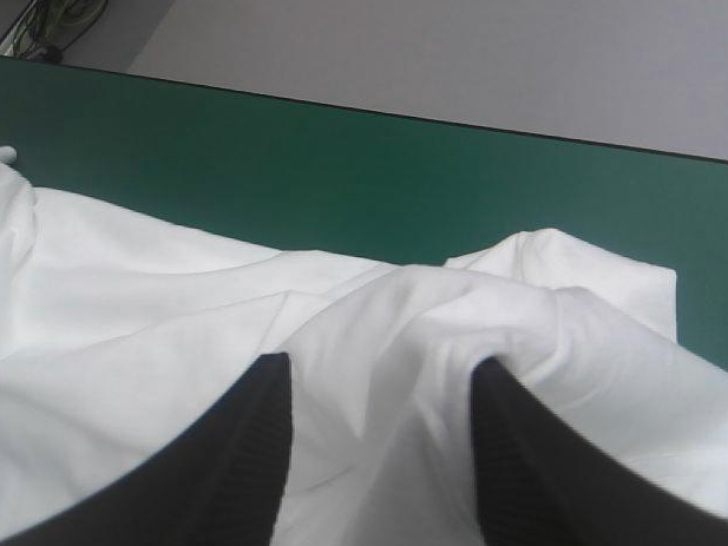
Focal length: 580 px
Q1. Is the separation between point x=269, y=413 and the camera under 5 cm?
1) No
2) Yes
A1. 1

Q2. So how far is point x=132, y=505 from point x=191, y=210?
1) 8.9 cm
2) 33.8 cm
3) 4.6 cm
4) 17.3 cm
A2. 2

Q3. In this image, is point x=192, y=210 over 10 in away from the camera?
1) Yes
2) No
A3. 1

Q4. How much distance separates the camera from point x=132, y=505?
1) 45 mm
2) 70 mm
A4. 2

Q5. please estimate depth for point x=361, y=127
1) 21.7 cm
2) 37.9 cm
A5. 2

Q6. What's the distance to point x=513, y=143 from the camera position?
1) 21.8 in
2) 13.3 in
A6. 2

